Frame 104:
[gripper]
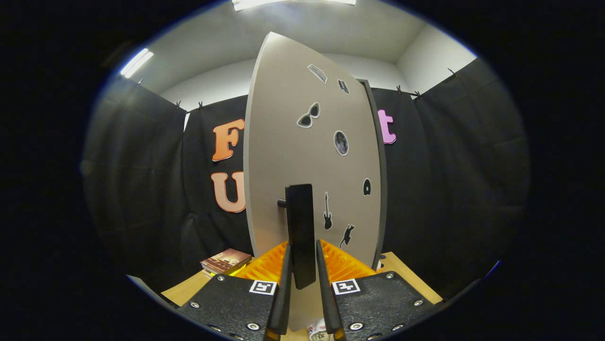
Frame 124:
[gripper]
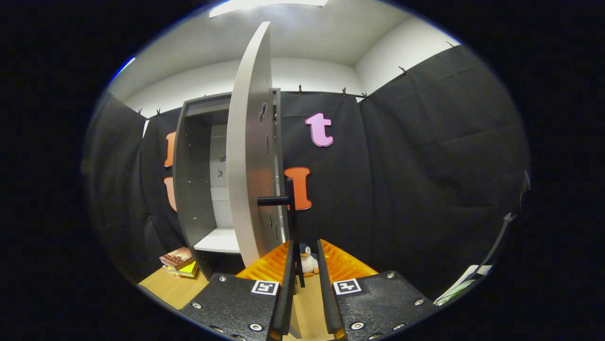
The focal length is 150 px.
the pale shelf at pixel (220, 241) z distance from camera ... 49.2 centimetres
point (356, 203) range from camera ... 103.3 centimetres
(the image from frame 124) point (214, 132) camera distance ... 69.8 centimetres
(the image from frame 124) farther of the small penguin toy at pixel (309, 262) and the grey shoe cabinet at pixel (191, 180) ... the small penguin toy
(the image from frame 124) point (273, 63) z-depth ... 140.6 centimetres
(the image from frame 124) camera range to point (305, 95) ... 104.3 centimetres
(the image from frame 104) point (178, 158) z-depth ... 87.1 centimetres
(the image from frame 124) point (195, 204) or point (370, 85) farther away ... point (370, 85)
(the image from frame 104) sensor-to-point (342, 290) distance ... 5.8 centimetres
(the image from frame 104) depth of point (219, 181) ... 92.6 centimetres
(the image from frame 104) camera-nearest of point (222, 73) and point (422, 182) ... point (422, 182)
